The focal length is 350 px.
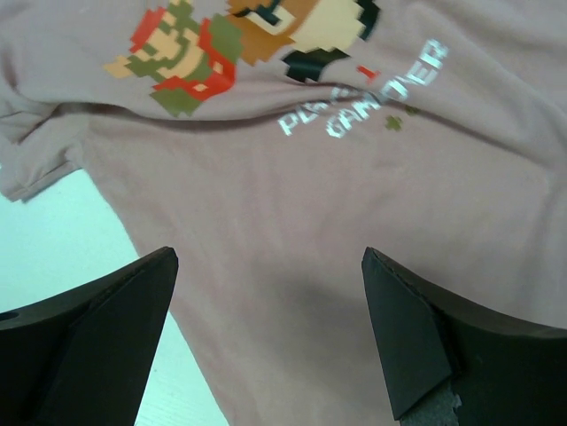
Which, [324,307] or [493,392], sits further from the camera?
[324,307]

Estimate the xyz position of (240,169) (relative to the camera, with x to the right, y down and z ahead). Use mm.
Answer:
(-31, -35, 250)

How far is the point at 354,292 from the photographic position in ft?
0.757

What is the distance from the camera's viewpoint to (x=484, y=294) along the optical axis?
20.5cm

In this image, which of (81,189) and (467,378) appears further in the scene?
(81,189)

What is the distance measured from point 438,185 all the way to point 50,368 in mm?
203

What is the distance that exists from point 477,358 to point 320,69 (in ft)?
0.601

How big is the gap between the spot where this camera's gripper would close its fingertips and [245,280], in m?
0.114

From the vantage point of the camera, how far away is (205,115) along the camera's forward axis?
22.7 centimetres

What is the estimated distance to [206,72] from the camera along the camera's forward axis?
9.65 inches

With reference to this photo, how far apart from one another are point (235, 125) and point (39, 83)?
0.540 feet

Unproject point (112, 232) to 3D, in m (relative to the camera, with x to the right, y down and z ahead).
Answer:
(-0.148, 0.013, 0.298)

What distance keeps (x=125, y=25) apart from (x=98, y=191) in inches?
5.22

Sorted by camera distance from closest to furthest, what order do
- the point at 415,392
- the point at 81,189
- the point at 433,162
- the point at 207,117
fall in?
the point at 415,392 → the point at 433,162 → the point at 207,117 → the point at 81,189

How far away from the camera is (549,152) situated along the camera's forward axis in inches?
7.33

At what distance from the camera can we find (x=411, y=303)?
0.310 ft

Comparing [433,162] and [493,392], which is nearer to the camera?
[493,392]

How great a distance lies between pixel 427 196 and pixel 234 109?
134 mm

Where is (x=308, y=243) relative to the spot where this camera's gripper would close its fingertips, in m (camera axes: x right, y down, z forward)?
(0.023, 0.001, 0.088)

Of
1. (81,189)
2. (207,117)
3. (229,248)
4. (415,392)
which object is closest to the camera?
(415,392)

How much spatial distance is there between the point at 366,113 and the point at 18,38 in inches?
12.55

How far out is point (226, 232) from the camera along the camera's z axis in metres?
0.258

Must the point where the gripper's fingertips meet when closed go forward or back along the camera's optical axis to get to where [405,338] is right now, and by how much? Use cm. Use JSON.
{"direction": "back", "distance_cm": 5.0}

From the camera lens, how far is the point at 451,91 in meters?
0.198

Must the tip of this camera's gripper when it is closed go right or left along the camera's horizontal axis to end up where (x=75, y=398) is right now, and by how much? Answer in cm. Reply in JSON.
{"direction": "left", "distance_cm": 4.1}

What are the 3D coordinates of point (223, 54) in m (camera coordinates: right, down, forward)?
(-0.041, -0.110, 0.233)

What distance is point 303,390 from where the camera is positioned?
25.0 centimetres
